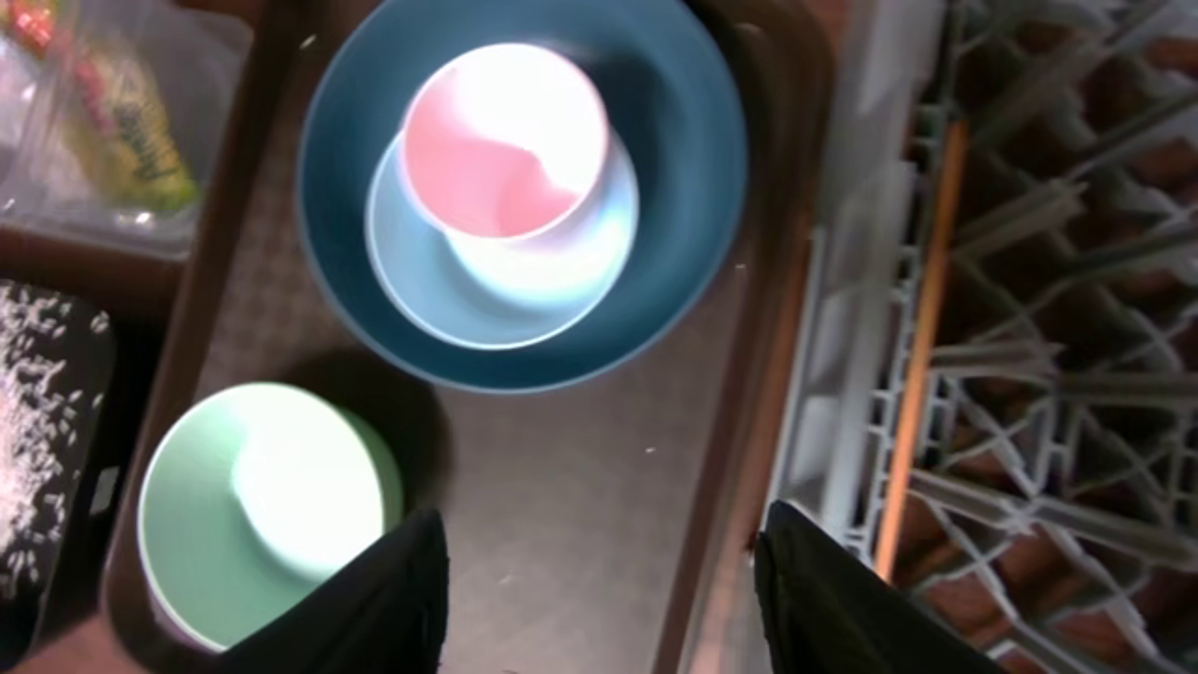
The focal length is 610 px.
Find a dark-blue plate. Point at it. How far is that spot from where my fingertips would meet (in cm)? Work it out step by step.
Where the fingertips would meet: at (592, 557), depth: about 9.5 cm
Dark-blue plate: at (639, 43), depth: about 28.2 cm
Forward = object depth - fingertip depth = 28.2 - 9.5 = 18.7 cm
Right of the fingertips: about 2.2 cm
Down from the fingertips: about -17.0 cm
Total distance = sqrt(forward^2 + right^2 + down^2) = sqrt(18.7^2 + 2.2^2 + (-17.0)^2) = 25.4 cm
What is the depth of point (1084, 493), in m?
0.26
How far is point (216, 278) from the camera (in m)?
0.33
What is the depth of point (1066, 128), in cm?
27.1
